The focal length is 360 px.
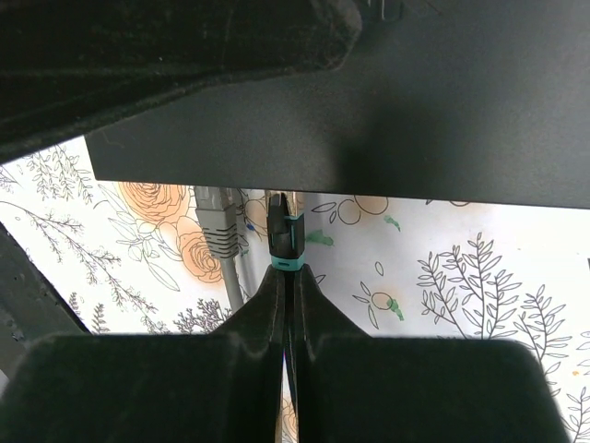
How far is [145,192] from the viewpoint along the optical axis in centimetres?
16.5

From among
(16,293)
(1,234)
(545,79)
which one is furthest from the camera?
(16,293)

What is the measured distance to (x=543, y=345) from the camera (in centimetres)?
12.9

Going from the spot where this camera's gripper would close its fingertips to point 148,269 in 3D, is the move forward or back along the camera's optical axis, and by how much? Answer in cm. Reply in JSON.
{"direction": "forward", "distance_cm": 3.4}

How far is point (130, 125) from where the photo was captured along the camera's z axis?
0.114m

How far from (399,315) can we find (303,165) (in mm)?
76

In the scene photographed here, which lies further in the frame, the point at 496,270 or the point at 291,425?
the point at 496,270

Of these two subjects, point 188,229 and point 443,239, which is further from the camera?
point 188,229

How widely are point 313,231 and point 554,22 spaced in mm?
94

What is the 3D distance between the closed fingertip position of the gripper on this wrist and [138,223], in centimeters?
8.1

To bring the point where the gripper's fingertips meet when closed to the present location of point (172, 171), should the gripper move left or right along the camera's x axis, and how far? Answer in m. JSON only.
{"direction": "left", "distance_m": 0.039}

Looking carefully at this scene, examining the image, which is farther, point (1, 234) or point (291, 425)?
point (1, 234)

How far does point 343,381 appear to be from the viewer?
3.1cm

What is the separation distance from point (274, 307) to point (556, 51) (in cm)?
8.8

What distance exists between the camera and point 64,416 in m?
0.030

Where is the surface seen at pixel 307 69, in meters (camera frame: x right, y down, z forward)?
(0.002, -0.030, 0.070)

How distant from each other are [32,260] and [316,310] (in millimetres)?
205

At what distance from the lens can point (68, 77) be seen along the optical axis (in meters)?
0.049

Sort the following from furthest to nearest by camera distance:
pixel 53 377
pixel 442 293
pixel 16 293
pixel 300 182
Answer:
pixel 16 293 > pixel 442 293 > pixel 300 182 > pixel 53 377

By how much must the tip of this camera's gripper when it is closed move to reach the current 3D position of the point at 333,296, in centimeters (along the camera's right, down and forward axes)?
(1.7, 1.1, 0.3)

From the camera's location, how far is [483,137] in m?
0.089

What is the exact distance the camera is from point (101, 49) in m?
0.048

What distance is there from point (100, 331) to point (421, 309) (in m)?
0.189

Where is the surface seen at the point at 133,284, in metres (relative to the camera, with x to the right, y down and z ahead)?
(-0.087, 0.032, 0.193)

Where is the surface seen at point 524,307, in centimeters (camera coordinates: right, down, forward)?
(8.1, 2.9, 12.6)

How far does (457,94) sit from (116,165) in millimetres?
108

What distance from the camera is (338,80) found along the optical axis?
0.091 m
